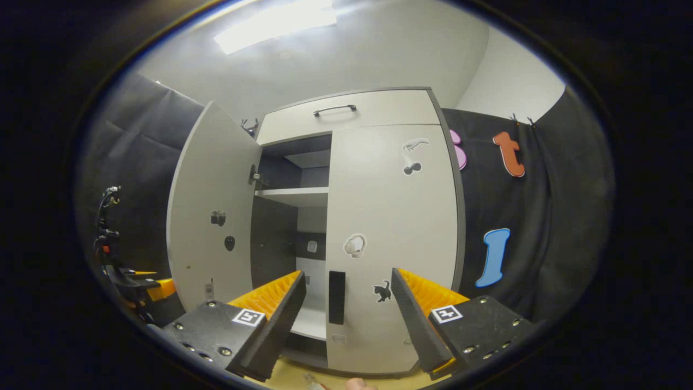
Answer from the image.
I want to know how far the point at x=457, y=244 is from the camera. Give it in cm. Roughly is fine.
About 27 cm from the camera.

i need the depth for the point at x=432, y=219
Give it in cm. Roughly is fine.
Looks like 29 cm.

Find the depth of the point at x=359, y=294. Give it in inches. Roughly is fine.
I'd estimate 11 in.

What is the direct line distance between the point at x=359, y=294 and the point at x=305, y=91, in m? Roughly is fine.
Roughly 1.83 m.

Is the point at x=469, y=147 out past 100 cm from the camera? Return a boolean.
false

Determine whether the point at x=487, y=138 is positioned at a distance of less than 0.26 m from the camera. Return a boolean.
false

